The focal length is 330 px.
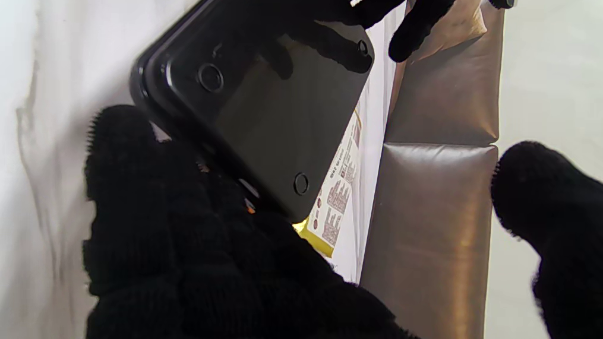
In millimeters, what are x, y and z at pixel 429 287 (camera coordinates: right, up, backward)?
(190, -174, -486)

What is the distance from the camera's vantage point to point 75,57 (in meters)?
0.169

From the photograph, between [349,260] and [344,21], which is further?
[349,260]

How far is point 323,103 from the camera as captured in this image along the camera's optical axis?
160 mm

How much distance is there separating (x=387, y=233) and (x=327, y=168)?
429 millimetres

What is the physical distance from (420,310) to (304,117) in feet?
1.437

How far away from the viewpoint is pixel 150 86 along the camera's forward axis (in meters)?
0.097

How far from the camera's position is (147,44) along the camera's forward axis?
0.205 m

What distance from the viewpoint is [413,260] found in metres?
0.513

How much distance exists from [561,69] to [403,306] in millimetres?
469

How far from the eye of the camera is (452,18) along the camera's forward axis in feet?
2.347

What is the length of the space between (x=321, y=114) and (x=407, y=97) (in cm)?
56.5

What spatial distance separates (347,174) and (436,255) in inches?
11.97

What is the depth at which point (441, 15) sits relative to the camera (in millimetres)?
219

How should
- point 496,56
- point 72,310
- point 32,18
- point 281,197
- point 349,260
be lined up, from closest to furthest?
point 281,197
point 32,18
point 72,310
point 349,260
point 496,56

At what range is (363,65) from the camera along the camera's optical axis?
211 millimetres

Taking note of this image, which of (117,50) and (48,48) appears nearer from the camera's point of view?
(48,48)

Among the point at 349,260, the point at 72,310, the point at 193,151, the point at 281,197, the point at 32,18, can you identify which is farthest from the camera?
the point at 349,260

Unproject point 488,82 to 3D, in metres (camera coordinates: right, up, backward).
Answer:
(0.343, 0.160, -0.592)

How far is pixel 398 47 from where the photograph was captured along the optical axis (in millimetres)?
233

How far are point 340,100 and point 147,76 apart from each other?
10.2 centimetres

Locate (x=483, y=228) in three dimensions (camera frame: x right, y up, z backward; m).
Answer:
(0.272, -0.088, -0.488)

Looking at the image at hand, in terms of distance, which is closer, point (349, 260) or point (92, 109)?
point (92, 109)
